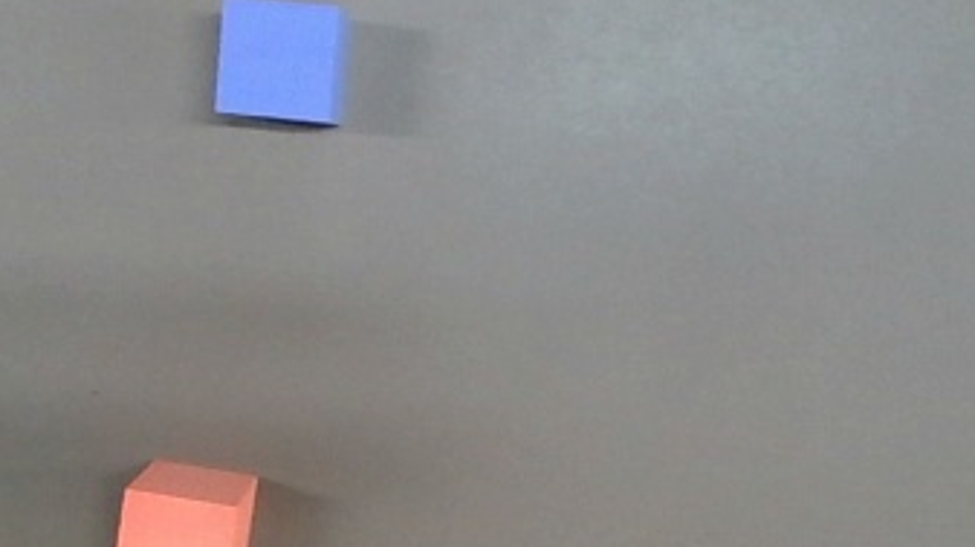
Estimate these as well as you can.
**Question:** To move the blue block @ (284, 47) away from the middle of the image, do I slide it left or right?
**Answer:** left

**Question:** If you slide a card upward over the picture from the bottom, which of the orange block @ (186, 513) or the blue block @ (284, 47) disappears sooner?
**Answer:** the orange block

